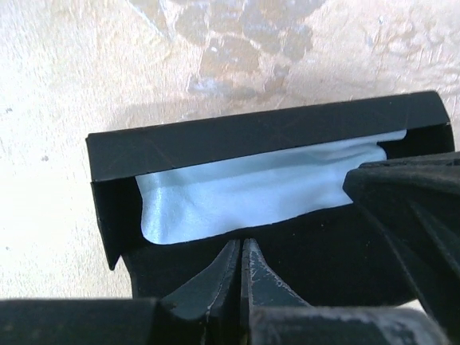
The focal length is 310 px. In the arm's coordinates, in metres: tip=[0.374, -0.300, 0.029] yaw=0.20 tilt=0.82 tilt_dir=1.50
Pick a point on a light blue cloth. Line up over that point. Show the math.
Light blue cloth: at (210, 199)
Where the gripper would land: (237, 241)
Gap right in the image ≈ -0.015 m
Gap up in the image ≈ 0.022 m
Image right, in the arm's axes = (cos(yaw), sin(yaw)) = (cos(0.20), sin(0.20)) = (0.980, 0.199)
Image up, in the arm's axes = (-sin(yaw), cos(yaw)) = (-0.199, 0.980)
Move = gap right · image right + gap up · image up = -0.015 · (0.980, 0.199) + 0.022 · (-0.199, 0.980) = (-0.019, 0.019) m
Target = tip + move = (0.374, -0.300) + (-0.019, 0.019) = (0.355, -0.281) m
Distance to move = √((-0.019)² + 0.019²) = 0.027 m
Lined up already (within 0.02 m)? 0.027 ≥ 0.02, so no
